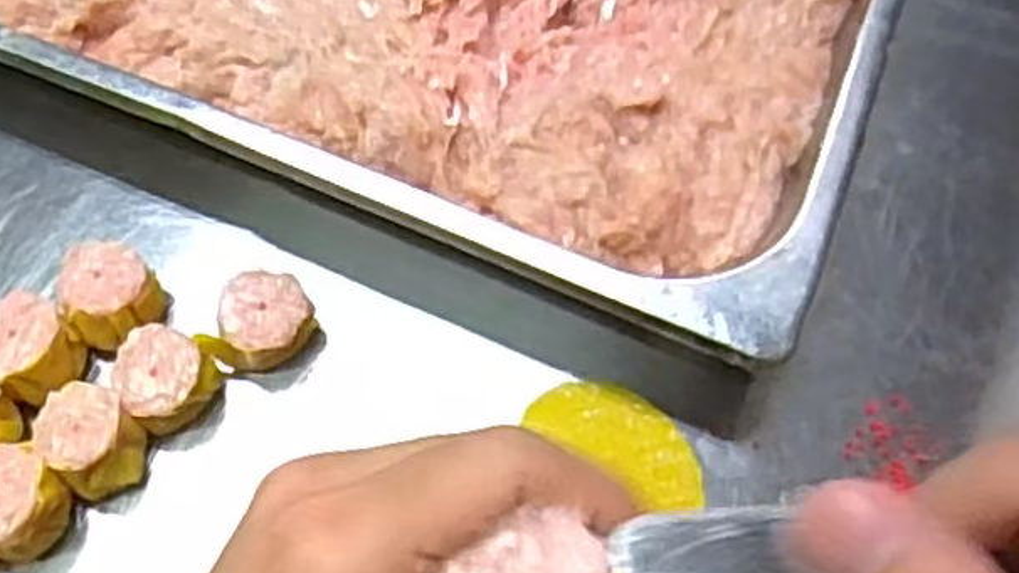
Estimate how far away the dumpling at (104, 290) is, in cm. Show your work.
Edges: (70, 248), (126, 337)
Real size ≈ 4.4 cm
Size in pixels = √((126 − 70)² + (337 − 248)²) = 105 px
Focal length ≈ 1060 px
Depth = focal length × real size ÷ size in pixels = 1060 × 4.4 ÷ 105 = 44.4 cm
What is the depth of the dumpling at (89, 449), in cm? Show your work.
Edges: (51, 392), (128, 490)
Real size ≈ 4.8 cm
Size in pixels = √((128 − 51)² + (490 − 392)²) = 125 px
Depth = focal length × real size ÷ size in pixels = 1060 × 4.8 ÷ 125 = 40.7 cm
